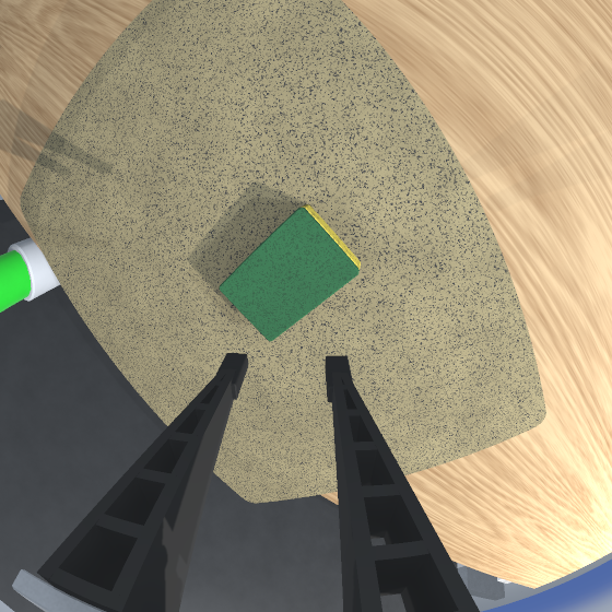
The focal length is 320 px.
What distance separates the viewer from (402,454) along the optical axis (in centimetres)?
32.4

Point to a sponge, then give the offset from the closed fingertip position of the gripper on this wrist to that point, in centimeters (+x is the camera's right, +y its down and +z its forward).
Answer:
[291,273], offset (-0.2, -4.9, 9.6)

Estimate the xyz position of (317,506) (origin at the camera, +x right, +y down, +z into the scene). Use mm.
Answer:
(29, 511, 699)

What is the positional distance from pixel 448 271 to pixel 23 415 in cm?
67.5

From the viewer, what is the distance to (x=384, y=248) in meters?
0.238

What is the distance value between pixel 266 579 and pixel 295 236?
66.1 centimetres

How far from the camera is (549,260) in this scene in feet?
0.682

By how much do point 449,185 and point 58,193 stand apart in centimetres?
41.2

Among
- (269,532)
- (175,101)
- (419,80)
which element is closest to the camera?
(419,80)

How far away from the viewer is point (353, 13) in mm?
164

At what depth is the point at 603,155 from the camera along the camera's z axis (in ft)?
0.517

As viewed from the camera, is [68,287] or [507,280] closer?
[507,280]

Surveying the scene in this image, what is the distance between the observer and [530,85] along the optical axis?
0.156 meters

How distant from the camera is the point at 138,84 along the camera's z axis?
0.216 metres

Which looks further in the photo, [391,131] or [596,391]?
[596,391]

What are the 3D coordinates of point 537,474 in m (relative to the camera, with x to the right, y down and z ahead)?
(0.310, 0.226, 0.304)

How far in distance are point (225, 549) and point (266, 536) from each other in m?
0.105

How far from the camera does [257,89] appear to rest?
205 millimetres
